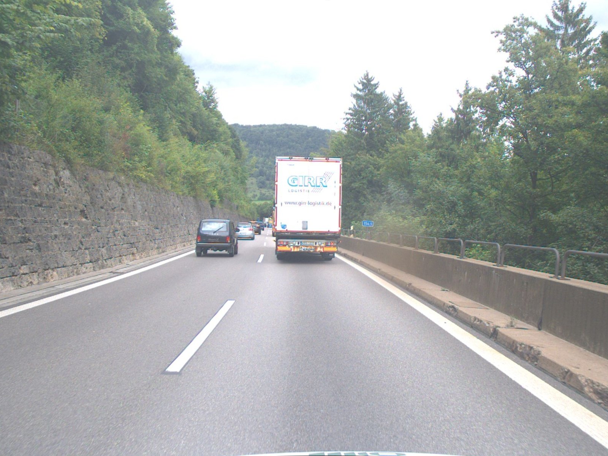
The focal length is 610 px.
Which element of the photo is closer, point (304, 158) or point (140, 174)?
point (304, 158)

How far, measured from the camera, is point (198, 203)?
47418mm

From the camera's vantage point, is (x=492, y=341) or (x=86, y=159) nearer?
(x=492, y=341)

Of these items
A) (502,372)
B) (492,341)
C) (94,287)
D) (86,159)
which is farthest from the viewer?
(86,159)

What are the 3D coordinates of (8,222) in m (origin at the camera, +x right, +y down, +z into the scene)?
(-6.32, -0.11, 13.38)

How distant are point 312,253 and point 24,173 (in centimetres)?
1232

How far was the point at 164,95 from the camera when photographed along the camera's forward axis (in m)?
67.4

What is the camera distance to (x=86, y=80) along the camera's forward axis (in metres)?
27.5

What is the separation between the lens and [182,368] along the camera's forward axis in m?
6.54

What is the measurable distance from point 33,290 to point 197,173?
1291 inches

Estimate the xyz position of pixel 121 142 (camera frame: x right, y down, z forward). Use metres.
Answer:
(-7.17, -3.21, 24.41)

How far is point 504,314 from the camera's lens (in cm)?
966

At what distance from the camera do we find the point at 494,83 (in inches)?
881

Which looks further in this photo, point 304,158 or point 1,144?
point 304,158

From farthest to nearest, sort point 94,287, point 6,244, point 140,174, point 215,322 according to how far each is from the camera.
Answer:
1. point 140,174
2. point 94,287
3. point 6,244
4. point 215,322

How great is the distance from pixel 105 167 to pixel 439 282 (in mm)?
13007

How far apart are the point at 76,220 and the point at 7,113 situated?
4144 mm

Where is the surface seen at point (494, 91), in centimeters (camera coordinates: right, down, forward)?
(693, -475, 2210)

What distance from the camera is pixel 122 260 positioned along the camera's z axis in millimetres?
21331

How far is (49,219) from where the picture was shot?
51.6 feet

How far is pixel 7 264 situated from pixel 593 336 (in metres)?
11.2

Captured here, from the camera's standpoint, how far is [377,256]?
24.8 m

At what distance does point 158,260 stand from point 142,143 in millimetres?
6283
